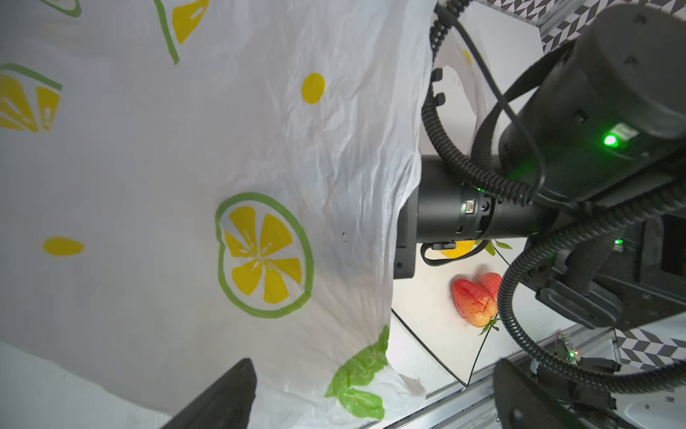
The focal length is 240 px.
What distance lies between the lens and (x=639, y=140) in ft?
0.332

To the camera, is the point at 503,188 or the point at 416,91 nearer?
the point at 416,91

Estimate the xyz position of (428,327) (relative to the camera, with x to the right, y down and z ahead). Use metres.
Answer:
(0.109, 0.149, 0.385)

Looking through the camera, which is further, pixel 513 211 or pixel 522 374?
pixel 513 211

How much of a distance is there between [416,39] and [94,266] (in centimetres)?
33.7

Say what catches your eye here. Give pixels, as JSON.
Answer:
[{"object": "plastic bag", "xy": [186, 167]}]

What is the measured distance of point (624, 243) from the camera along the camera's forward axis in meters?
0.146

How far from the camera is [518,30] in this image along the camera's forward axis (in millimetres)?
655

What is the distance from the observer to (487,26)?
59.6cm

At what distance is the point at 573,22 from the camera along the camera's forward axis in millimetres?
659

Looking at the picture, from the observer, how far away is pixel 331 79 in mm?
111

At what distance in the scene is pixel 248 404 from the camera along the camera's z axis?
3.48 inches

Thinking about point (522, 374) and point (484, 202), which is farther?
point (484, 202)

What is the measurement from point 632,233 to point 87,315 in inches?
17.46

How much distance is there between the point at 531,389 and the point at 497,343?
0.446m

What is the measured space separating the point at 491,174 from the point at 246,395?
15.2 cm

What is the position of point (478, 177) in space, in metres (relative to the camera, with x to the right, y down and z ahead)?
(0.068, -0.028, 0.140)

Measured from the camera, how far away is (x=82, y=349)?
22.7 centimetres
